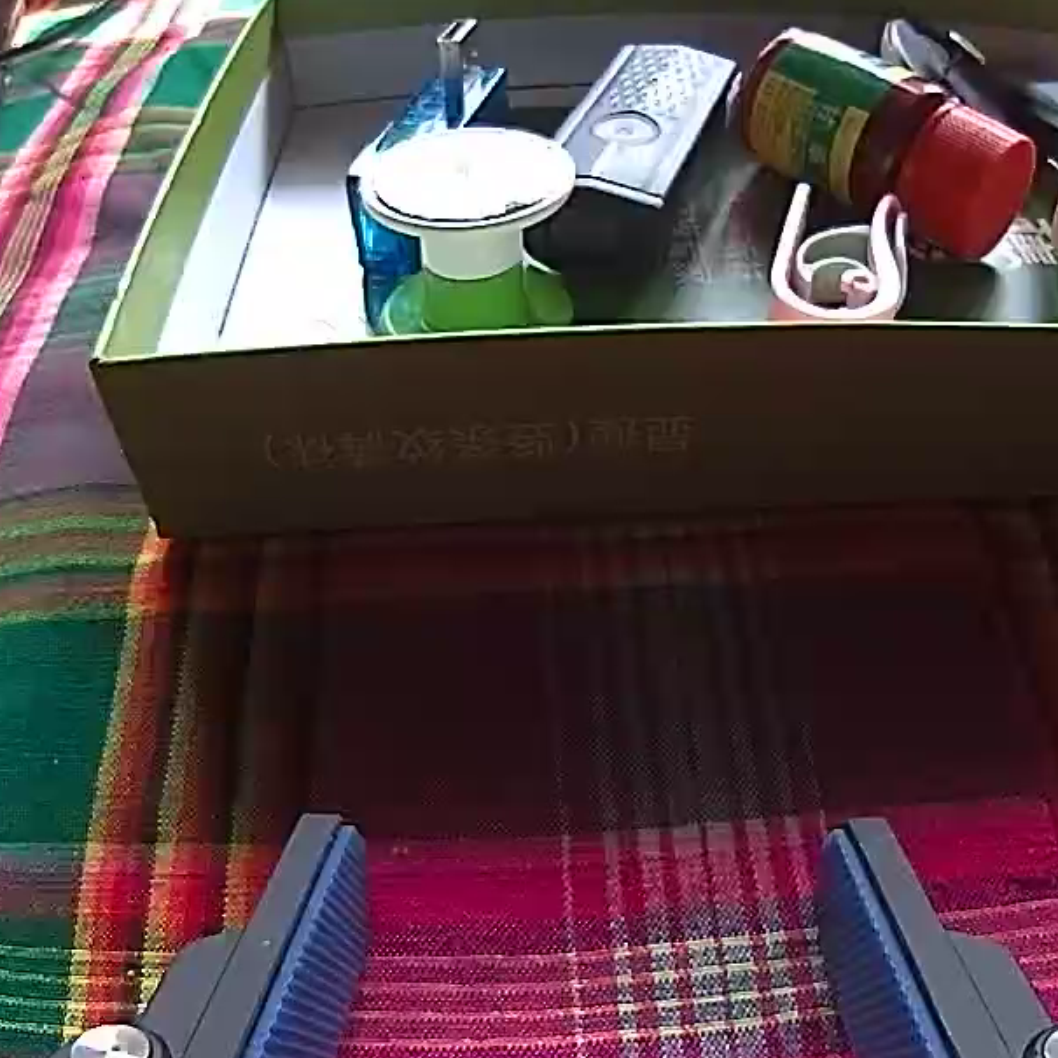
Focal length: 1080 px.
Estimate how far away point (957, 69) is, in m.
0.22
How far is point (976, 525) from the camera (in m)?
0.16
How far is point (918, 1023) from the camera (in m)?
0.08
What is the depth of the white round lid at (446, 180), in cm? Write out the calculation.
Real size ≈ 3.4 cm
Opposite edges: (360, 190), (574, 167)
Apparent size = √((574 - 360)² + (190 - 167)²) = 215 px
Depth = focal length × real size / apparent size = 1080 × 3.4 / 215 = 17.1 cm
